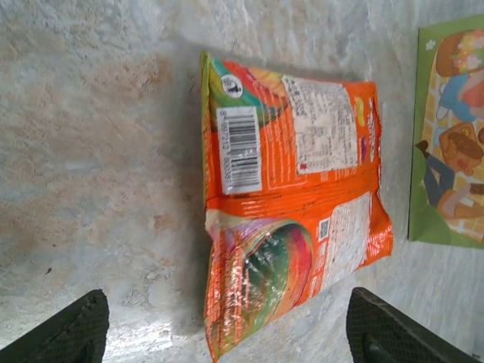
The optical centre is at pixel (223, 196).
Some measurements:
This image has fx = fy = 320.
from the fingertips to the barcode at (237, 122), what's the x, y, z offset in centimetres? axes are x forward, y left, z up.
(3.7, -0.5, 6.4)
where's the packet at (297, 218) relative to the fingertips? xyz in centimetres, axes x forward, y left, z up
(6.0, -3.5, 2.2)
